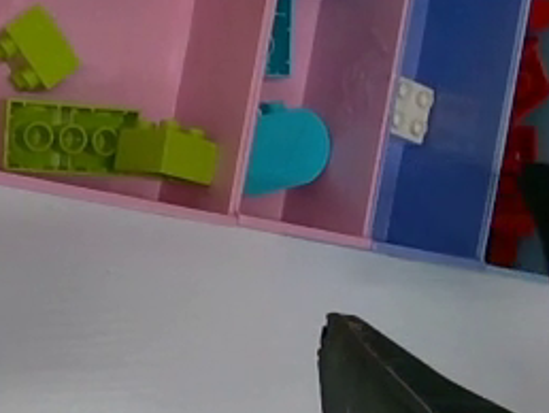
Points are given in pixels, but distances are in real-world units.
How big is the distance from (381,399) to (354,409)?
1.5 cm

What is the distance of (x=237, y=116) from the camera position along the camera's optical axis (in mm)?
369

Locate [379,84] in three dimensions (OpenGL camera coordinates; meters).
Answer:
(0.048, 0.058, -0.413)

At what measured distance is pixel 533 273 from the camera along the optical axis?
1.526ft

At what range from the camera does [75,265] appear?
1.296 feet

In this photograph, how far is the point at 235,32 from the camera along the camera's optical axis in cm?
38.3

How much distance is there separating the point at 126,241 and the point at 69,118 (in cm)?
7.3

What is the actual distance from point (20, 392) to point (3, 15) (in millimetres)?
176

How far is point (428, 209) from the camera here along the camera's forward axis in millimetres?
476

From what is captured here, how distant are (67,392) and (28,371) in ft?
0.076

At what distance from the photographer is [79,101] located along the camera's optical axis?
388 mm

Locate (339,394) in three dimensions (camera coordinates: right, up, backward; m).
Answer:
(0.010, -0.029, -0.133)

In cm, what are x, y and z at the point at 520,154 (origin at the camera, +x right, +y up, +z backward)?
(13.8, 2.9, -50.6)

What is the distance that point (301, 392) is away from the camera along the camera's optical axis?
0.474m

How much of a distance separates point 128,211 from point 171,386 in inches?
3.71

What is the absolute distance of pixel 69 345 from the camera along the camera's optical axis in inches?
15.57

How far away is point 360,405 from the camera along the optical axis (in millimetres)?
120

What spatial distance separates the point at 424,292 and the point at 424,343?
0.102 feet
